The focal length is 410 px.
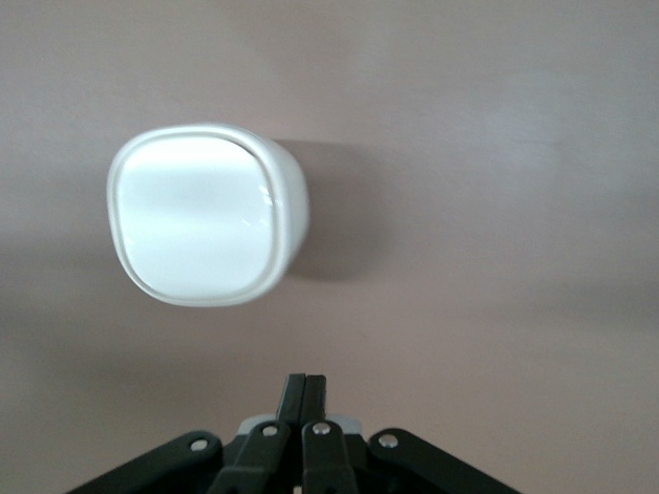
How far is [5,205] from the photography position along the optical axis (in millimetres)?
455

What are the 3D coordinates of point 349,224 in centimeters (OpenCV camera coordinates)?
(2.1, -2.3, 41.8)

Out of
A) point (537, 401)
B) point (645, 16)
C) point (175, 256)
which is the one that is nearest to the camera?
point (175, 256)

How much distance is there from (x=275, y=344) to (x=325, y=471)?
14.94 inches

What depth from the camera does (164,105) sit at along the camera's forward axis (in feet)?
1.356

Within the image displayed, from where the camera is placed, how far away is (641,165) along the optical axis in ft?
1.237

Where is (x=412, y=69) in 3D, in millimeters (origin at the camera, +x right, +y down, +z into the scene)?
(79, -168, 381)

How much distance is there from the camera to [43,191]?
44.7 centimetres

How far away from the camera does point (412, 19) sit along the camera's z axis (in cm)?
37.3

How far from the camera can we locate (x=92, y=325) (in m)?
0.474

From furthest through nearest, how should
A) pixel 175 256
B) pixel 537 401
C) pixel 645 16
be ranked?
pixel 537 401, pixel 645 16, pixel 175 256

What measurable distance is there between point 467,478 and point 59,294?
516 mm

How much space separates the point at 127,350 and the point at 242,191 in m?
0.308

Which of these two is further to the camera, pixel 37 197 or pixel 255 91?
pixel 37 197

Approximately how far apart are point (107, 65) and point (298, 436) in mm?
438

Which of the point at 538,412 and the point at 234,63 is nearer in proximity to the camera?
the point at 234,63

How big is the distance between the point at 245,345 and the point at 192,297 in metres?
0.168

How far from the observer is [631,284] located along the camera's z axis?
1.312 feet

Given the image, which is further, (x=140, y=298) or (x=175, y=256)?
(x=140, y=298)

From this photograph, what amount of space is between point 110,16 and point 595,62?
46.6 cm

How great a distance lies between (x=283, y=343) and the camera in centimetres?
45.3

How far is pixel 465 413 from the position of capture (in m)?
0.446

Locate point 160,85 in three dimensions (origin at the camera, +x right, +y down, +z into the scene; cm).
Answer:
(-17.2, -16.4, 41.0)
